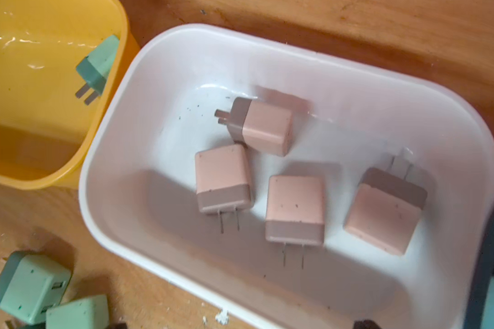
the white tray real-world length (inches) ... 9.6
the white tray depth (from camera) (inches) ... 8.7
the white tray est. width (inches) ... 6.3
